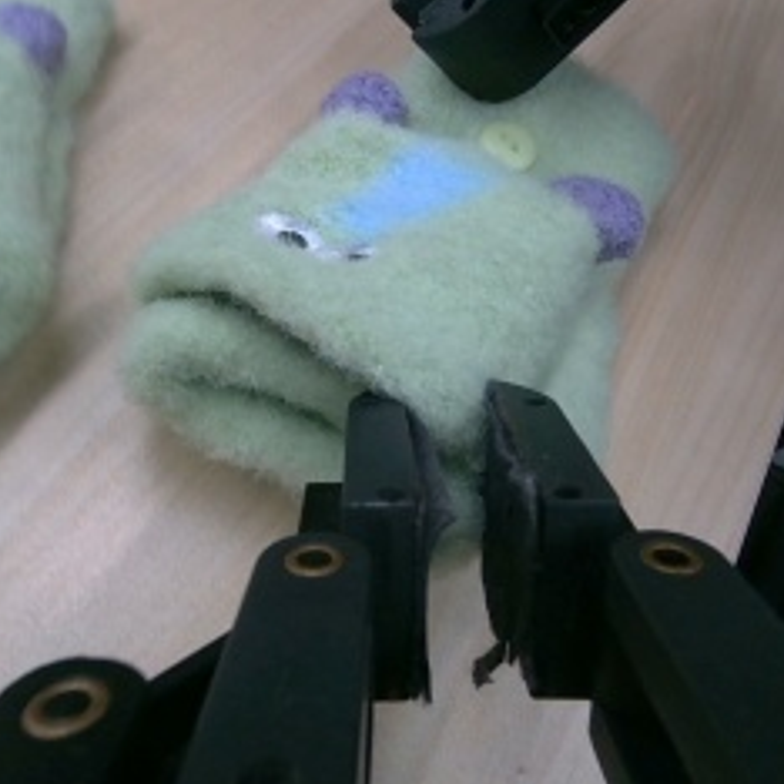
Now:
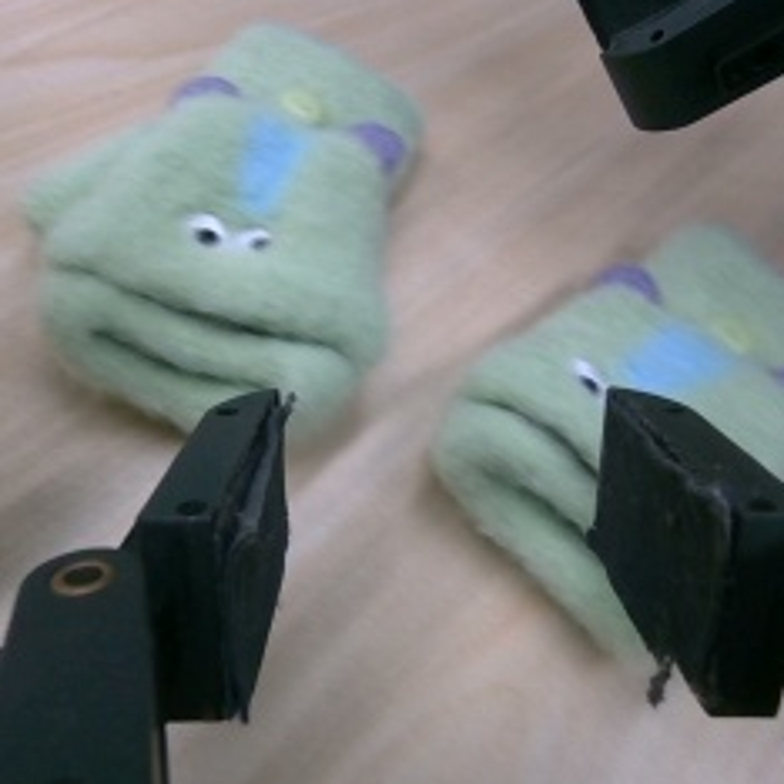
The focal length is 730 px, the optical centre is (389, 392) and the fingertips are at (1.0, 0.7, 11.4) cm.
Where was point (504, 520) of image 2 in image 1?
[235, 433]
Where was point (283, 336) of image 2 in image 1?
out of view
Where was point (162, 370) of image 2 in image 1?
out of view
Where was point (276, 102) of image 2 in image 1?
out of view
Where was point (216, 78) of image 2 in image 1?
out of view
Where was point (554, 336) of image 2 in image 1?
[245, 198]
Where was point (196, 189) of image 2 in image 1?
out of view
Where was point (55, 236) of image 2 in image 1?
out of view
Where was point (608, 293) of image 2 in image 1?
[325, 127]
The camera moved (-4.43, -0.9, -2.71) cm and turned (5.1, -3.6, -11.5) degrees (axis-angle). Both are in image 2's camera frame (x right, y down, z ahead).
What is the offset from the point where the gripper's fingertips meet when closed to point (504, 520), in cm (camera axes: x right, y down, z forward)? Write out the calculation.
In image 1: (235, 433)
Lens distortion: small
With the camera's turn undone = (235, 433) rotated by (-5.1, 3.6, 11.5) degrees = (270, 470)
Shift in x = 270 - 504 = -234 px
Pixels from centre = 270 - 389 = -119 px
Depth = (focal length * move right - pixels from centre * move ahead) / shift = (730 * (-4.43) - (-119) * (-2.71)) / (-234) = (-3233.9 - 322.49) / (-234) = -3556.39 / (-234) = 15.2 cm
Right of the camera = (x - centre x) * depth / focal length = (504 - 389) * 15.2 / 730 = 2.4 cm
Down from the camera = (y - centre y) * depth / focal length = (520 - 392) * 15.2 / 730 = 2.7 cm
From the fingertips = (right, down, depth) - fingertips = (2.4, 2.7, 15.2) - (1.0, 0.7, 11.4) = (1.4, 2.0, 3.8) cm
Between the fingers? no
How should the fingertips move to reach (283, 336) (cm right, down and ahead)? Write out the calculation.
In image 1: out of view, so can't triangulate
Depth: about 14.3 cm
Right of the camera = (x - centre x) * depth / focal length = (283 - 389) * 14.3 / 730 = -2.1 cm
Down from the camera = (y - centre y) * depth / focal length = (336 - 392) * 14.3 / 730 = -1.1 cm
From the fingertips = (right, down, depth) - fingertips = (-2.1, -1.1, 14.3) - (1.0, 0.7, 11.4) = (-3.1, -1.8, 2.9) cm
Between the fingers? no
